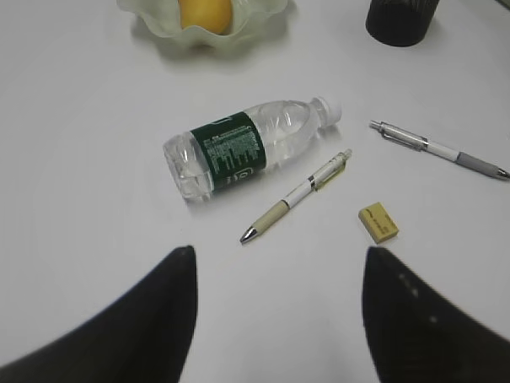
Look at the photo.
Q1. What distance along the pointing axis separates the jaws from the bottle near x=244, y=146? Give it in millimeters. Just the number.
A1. 249

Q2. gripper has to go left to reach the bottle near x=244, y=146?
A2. Yes

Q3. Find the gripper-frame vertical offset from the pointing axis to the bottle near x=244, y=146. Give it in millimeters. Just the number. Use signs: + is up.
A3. -41

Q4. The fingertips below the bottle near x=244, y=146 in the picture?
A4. Yes

